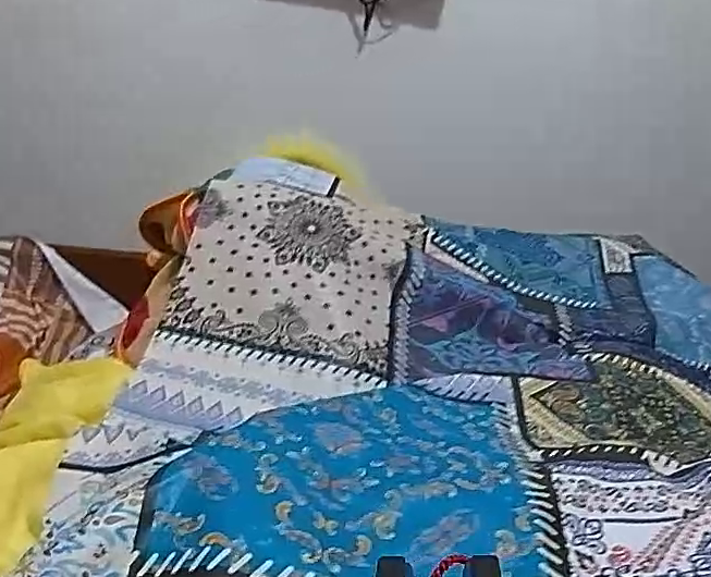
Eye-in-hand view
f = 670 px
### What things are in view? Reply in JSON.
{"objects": ["patchwork fabric", "yellow cloth", "striped orange-brown cloth", "fuzzy yellow item", "grey wall", "dark gripper tips", "red cord"]}

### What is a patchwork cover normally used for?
Covering a bed or sofa

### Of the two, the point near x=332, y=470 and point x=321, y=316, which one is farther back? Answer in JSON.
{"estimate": "point x=321, y=316"}

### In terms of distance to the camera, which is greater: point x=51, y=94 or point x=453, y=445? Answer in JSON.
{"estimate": "point x=51, y=94"}

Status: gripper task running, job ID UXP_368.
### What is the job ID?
The job ID is UXP_368.

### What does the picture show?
A patchwork of patterned fabrics in blue, cream and other colours is spread out in front of a plain grey wall, with yellow cloth at the left.

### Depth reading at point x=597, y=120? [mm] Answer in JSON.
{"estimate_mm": 1500}

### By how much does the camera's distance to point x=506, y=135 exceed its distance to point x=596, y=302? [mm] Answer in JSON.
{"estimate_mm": 688}

